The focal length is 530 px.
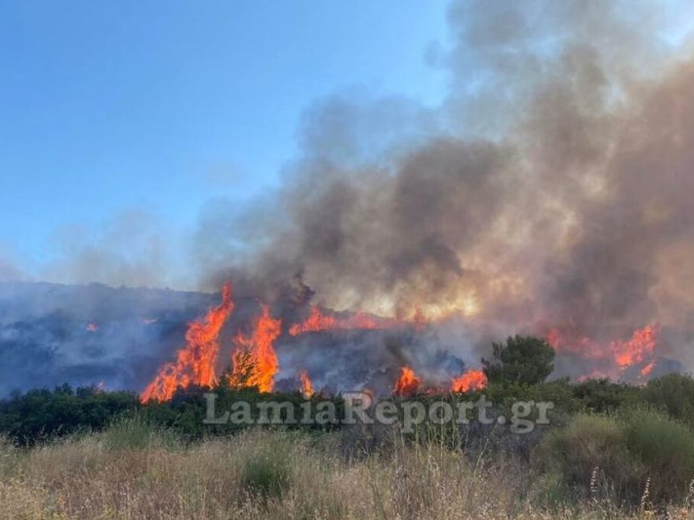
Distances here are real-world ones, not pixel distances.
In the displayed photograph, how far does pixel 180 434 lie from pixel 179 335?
31439 mm

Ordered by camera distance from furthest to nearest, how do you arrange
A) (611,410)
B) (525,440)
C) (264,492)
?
(611,410)
(525,440)
(264,492)

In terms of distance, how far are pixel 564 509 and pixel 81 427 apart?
53.2ft

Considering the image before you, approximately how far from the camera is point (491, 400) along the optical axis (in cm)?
1554

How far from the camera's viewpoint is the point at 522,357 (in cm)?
2894

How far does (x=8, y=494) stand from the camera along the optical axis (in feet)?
20.5

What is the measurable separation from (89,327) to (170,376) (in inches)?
557

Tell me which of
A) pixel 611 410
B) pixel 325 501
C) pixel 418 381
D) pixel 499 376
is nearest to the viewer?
pixel 325 501

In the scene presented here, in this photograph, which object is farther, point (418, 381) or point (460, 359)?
point (460, 359)

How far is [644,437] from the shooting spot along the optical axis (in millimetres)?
8723

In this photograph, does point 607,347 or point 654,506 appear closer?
point 654,506

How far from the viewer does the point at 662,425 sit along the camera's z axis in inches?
348

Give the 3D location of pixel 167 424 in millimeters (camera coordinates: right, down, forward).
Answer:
(-5558, 5141, 16989)

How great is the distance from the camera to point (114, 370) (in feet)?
141

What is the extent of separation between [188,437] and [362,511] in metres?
10.5

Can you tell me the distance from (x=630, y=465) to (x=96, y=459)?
887 cm

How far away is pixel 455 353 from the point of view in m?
43.6

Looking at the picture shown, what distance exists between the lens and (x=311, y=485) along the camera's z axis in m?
6.51

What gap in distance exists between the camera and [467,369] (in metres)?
39.7

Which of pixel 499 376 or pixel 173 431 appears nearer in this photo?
pixel 173 431

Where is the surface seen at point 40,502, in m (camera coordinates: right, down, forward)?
(-3.39, 2.71, 6.15)

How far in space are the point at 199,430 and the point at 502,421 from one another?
29.8 ft

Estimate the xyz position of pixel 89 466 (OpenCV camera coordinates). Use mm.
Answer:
(-4200, 3391, 9004)
